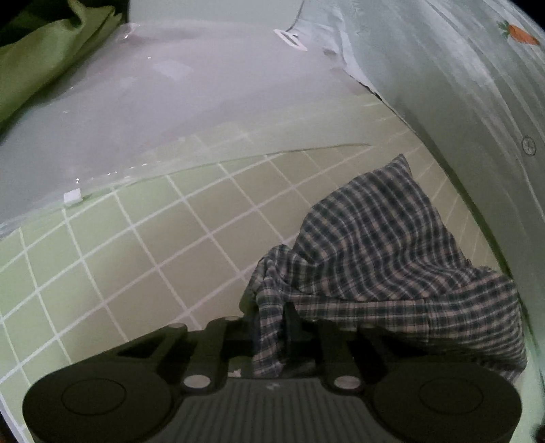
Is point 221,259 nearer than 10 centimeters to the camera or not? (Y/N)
N.

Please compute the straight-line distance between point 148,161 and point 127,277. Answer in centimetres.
Roughly 10.6 centimeters.

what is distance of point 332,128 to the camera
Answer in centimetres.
Roughly 30.2 centimeters.

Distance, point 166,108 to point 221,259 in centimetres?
Roughly 17.8 centimeters.

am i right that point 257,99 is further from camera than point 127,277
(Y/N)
Y.

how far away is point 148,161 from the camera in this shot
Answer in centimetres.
Roughly 19.8 centimeters.

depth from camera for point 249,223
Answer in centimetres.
Roughly 21.0 centimeters.

